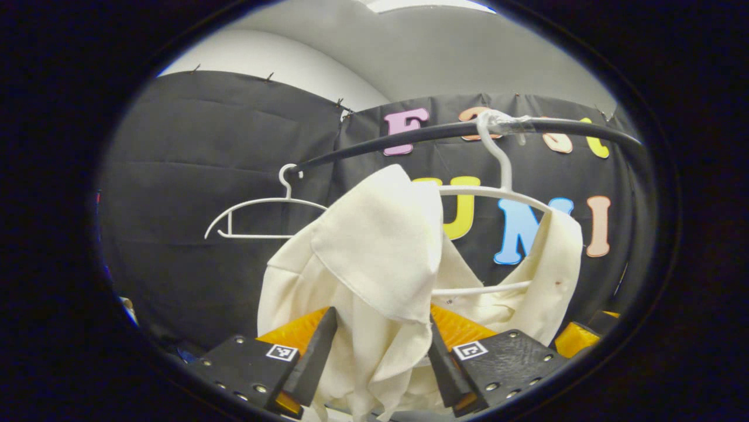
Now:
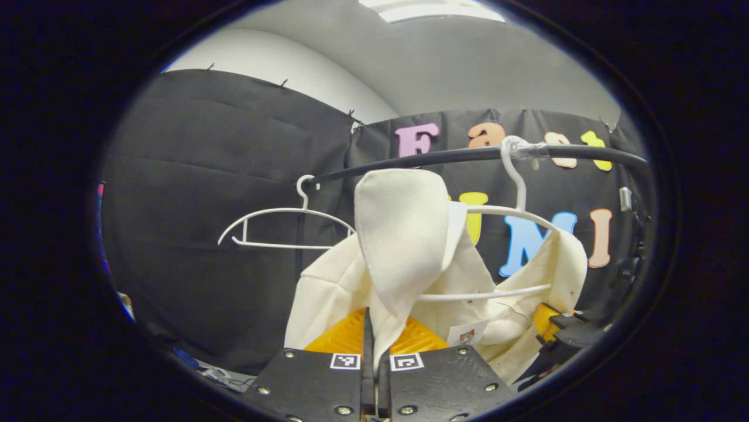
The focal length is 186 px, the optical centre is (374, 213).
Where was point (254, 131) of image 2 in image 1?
[241, 125]
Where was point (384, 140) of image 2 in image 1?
[374, 127]
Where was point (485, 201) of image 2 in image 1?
[478, 186]
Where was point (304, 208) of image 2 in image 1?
[287, 198]
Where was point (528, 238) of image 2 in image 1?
[523, 223]
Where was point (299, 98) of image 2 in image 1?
[286, 89]
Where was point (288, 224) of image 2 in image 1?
[273, 215]
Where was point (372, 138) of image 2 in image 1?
[362, 125]
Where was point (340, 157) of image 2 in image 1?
[330, 145]
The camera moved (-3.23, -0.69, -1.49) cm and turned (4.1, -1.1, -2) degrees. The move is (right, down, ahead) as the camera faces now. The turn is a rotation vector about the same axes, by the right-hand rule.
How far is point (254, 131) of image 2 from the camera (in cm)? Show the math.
Match in image 1: (241, 125)
Lens distortion: too large to triangulate
Depth ≈ 78.5 cm
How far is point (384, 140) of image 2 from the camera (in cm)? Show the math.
Match in image 1: (374, 127)
Lens distortion: too large to triangulate
Depth ≈ 114.3 cm
